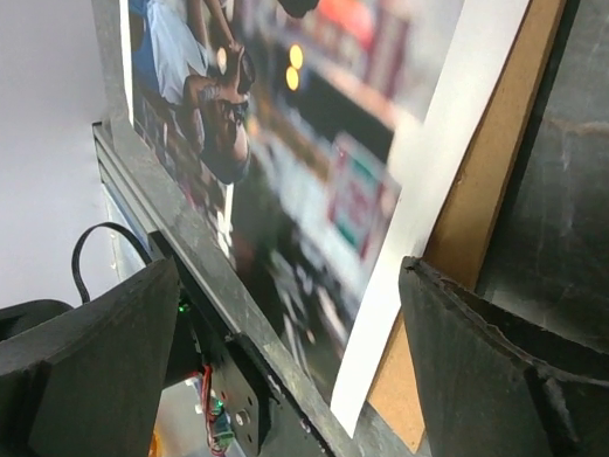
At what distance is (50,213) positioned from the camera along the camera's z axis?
0.610 m

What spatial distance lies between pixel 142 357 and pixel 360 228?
0.093 meters

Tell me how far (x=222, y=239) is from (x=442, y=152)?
0.183 metres

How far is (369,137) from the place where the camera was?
0.162m

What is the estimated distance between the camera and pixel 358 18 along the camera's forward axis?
150 mm

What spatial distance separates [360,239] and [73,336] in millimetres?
114

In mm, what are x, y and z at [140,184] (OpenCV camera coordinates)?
(-149, -41, 457)

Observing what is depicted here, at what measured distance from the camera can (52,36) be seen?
50.9 centimetres

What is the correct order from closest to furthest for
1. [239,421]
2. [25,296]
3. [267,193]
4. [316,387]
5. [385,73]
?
[385,73], [267,193], [316,387], [239,421], [25,296]

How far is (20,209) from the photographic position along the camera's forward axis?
0.586m

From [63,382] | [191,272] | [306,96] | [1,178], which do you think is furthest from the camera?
[1,178]

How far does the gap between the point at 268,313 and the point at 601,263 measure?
0.606 ft

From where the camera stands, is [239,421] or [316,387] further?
[239,421]

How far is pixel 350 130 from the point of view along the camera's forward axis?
0.169 m

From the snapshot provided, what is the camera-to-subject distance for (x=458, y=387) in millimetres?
99

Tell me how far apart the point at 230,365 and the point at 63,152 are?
384 mm

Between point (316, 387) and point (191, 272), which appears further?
point (191, 272)

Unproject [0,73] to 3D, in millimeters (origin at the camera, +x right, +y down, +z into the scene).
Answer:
(-311, -159, 501)

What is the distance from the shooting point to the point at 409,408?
18.5 centimetres

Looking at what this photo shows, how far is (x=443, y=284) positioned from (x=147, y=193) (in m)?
0.370

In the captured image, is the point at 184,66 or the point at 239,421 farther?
the point at 239,421

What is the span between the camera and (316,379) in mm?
245

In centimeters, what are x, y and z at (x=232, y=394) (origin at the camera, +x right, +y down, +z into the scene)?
(-5.1, 11.5, 35.4)
